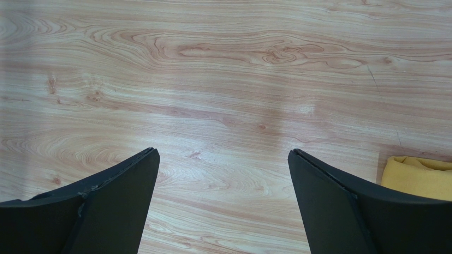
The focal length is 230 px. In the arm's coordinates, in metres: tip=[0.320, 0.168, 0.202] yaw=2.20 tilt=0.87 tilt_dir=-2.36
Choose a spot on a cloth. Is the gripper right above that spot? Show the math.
Cloth: at (418, 176)
Spot straight below the gripper: (246, 135)
Error right in the image ≈ 0.197 m
Error up in the image ≈ -0.045 m
Image right, in the arm's axes = (cos(yaw), sin(yaw)) = (cos(2.20), sin(2.20)) = (-0.589, 0.808)
Image up, in the arm's axes = (-sin(yaw), cos(yaw)) = (-0.808, -0.589)
Move = error right × image right + error up × image up = 0.197 × (-0.589, 0.808) + (-0.045) × (-0.808, -0.589) = (-0.080, 0.186) m
Goal = tip + move = (0.320, 0.168) + (-0.080, 0.186) = (0.240, 0.354) m
Distance to move = √((-0.080)² + 0.186²) = 0.202 m
Lined up (within 0.02 m)? 0.202 ≥ 0.02, so no
